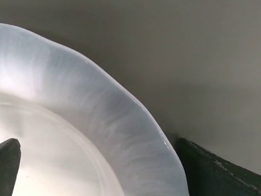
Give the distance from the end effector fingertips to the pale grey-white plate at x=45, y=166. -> 3.5cm
